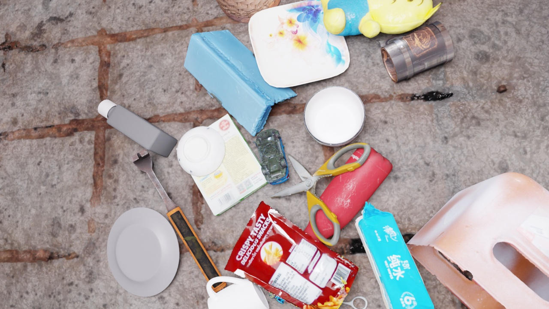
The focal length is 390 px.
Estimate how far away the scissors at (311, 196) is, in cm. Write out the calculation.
Edges: (365, 143), (327, 245)
Actual span across the line of sight ≈ 19.8 cm
Apparent span = √((365 - 327)² + (245 - 143)²) = 109 px
Distance = focal length × actual span / apparent span = 390 × 19.8 / 109 = 70.8 cm
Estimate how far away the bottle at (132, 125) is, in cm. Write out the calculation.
Edges: (98, 104), (172, 150)
Actual span across the line of sight ≈ 18.2 cm
Apparent span = √((172 - 98)² + (150 - 104)²) = 87 px
Distance = focal length × actual span / apparent span = 390 × 18.2 / 87 = 81.6 cm
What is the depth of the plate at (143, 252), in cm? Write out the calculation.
Edges: (143, 207), (143, 296)
Actual span across the line of sight ≈ 17.9 cm
Apparent span = 296 - 207 = 89 px
Distance = focal length × actual span / apparent span = 390 × 17.9 / 89 = 78.4 cm
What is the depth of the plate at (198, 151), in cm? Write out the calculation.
Edges: (201, 126), (201, 176)
Actual span across the line of sight ≈ 10.2 cm
Apparent span = 176 - 126 = 50 px
Distance = focal length × actual span / apparent span = 390 × 10.2 / 50 = 79.6 cm
